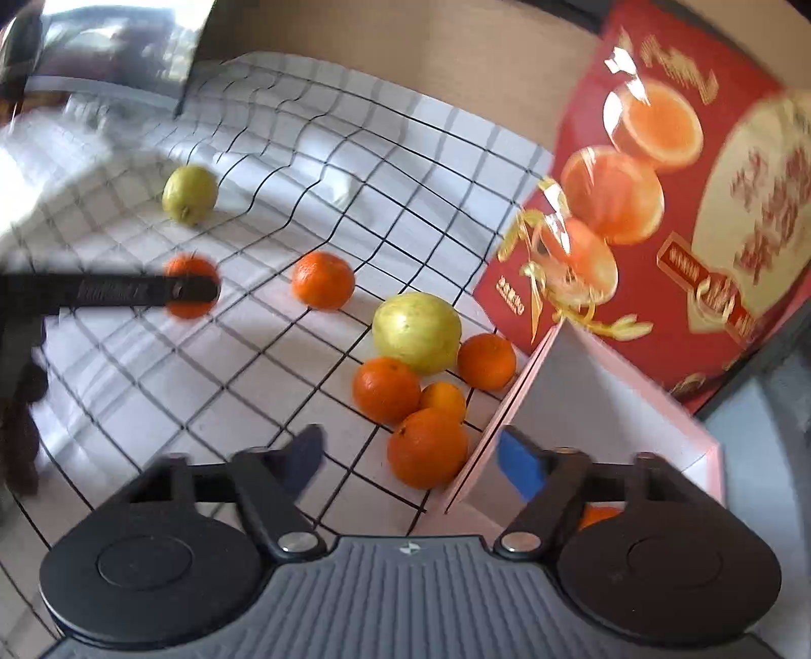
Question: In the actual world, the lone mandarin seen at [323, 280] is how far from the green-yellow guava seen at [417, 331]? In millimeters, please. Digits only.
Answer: 83

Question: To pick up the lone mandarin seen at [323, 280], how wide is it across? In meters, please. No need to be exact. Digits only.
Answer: 0.05

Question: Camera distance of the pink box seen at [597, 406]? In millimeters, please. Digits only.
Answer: 294

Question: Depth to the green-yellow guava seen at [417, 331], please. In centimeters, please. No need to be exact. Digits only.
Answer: 24

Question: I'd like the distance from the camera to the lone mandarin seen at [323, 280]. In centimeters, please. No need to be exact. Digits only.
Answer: 27

